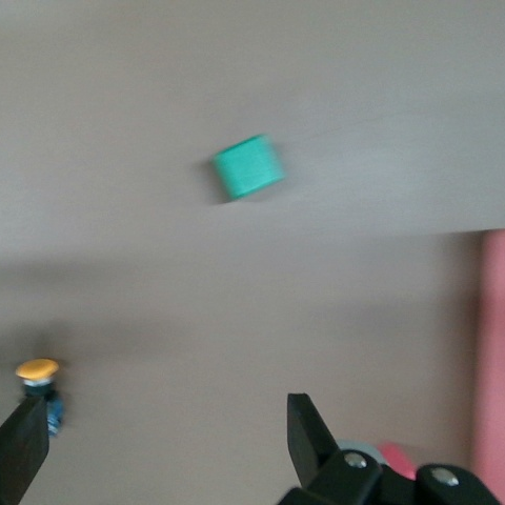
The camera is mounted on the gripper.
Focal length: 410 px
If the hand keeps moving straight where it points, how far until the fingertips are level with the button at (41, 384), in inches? Around 10.4 inches.
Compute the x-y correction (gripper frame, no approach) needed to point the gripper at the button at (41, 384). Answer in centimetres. Left by 15.3 centimetres, then down by 11.2 centimetres.
